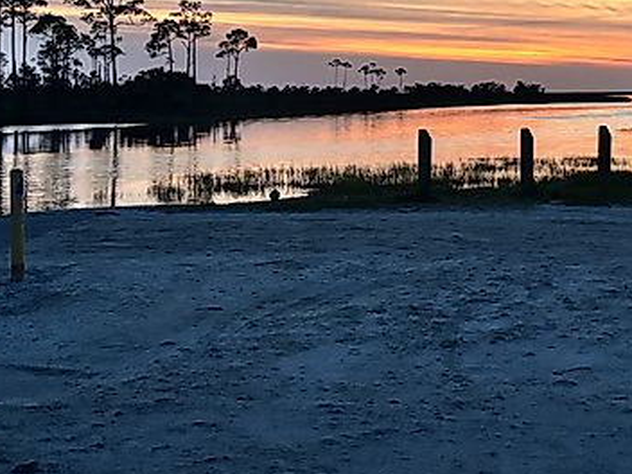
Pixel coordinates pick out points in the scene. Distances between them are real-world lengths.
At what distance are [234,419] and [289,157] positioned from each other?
1453 inches

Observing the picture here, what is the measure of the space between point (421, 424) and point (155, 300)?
432 centimetres

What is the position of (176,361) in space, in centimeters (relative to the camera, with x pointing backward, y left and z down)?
(-861, 91, 81)

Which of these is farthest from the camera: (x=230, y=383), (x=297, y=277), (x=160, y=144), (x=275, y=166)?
(x=160, y=144)

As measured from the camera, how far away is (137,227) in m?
16.4

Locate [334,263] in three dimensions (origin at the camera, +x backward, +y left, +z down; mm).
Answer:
(-12660, -191, 251)

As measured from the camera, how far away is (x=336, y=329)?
943 centimetres

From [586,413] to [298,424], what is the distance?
62.2 inches

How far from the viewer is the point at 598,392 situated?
24.6 feet

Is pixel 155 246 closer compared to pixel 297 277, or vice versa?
pixel 297 277

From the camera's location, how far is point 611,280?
1115cm

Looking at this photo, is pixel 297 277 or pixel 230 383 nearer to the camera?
pixel 230 383

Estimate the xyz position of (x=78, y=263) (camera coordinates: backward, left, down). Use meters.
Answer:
(-13.09, 2.39, 0.25)

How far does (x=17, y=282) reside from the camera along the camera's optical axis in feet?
39.0

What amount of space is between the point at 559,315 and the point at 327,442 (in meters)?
3.50

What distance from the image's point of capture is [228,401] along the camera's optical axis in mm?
7581

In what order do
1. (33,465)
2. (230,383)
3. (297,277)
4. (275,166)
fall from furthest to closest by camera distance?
1. (275,166)
2. (297,277)
3. (230,383)
4. (33,465)

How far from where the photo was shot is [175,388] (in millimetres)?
7912

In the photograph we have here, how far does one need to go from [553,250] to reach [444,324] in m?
4.10

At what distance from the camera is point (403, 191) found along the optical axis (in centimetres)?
2375

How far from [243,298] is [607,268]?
11.6ft

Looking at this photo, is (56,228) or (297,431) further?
(56,228)

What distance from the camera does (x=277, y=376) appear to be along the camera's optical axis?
8.13 metres
